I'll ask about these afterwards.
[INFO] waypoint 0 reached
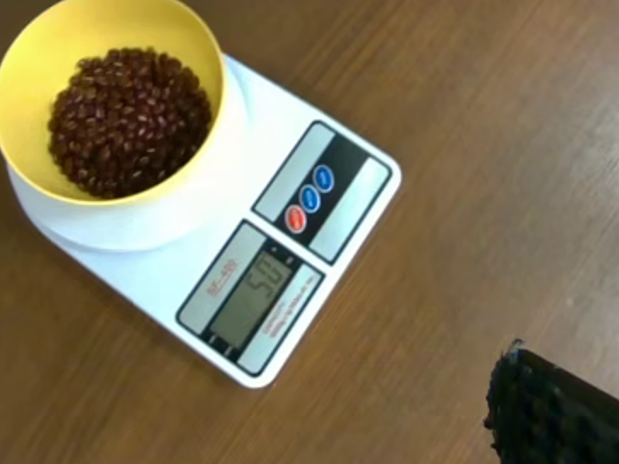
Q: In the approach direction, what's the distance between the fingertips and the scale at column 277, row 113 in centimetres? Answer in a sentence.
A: Looking down the gripper's axis, the fingertips are behind the scale at column 277, row 113 by 25 centimetres.
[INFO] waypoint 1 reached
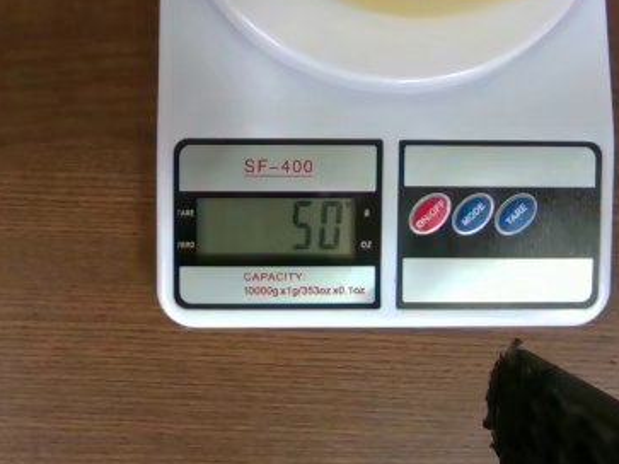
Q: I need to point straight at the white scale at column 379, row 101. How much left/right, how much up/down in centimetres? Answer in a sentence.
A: Depth aside, aligning with the white scale at column 379, row 101 needs a move of 5 centimetres right and 1 centimetre up.
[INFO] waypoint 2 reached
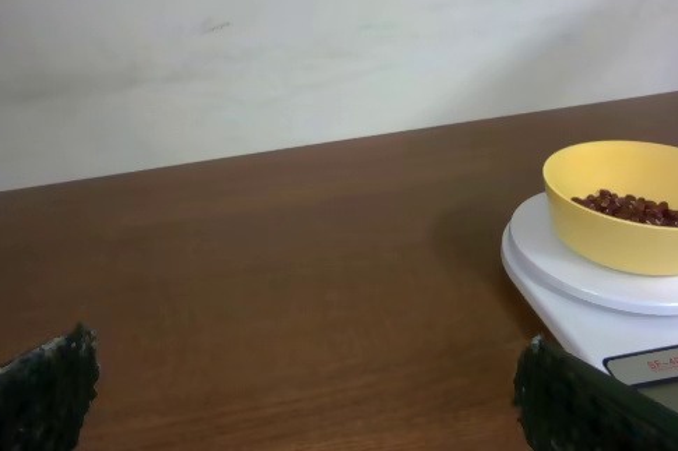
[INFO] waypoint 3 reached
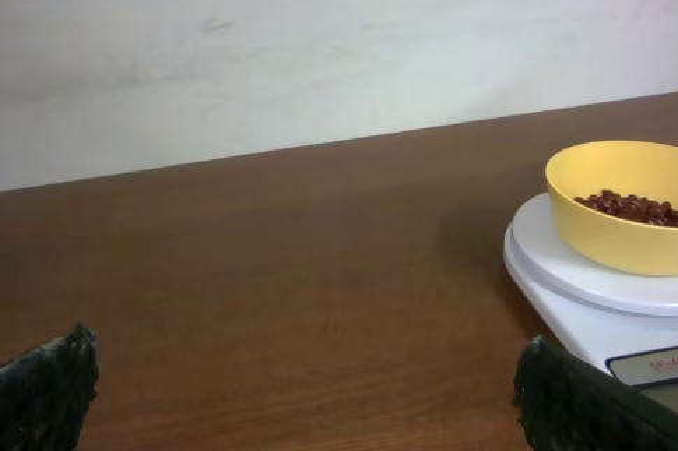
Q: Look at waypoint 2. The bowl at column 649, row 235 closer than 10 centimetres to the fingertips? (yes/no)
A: no
